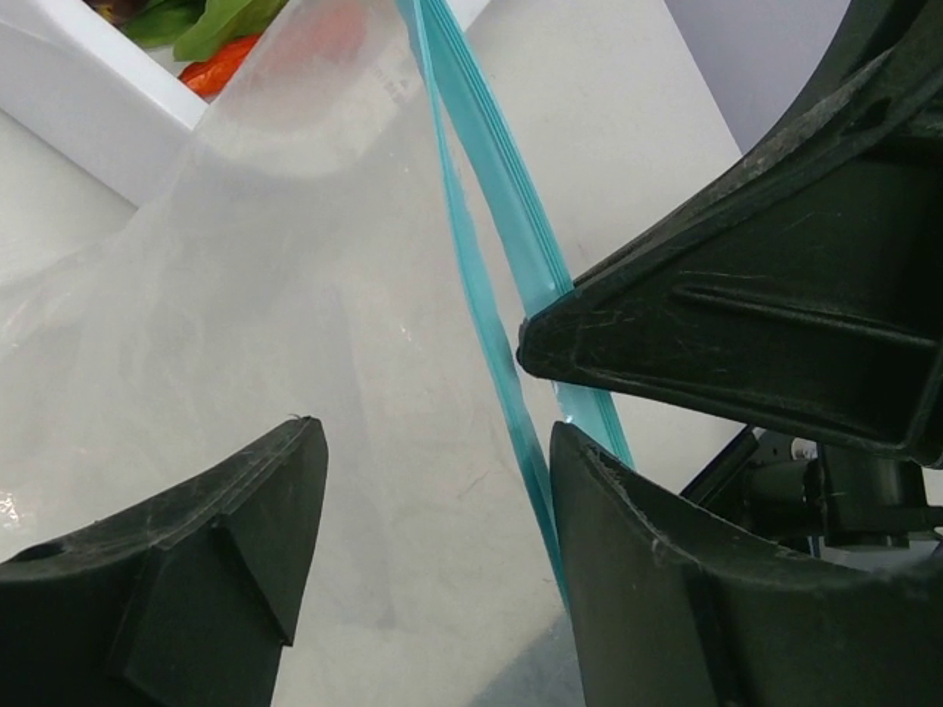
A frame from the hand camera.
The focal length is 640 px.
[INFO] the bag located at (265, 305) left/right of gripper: left
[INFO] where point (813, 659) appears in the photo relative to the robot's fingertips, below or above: below
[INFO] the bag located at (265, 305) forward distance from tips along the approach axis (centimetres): 17.3
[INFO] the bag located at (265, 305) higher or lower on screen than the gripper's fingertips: higher
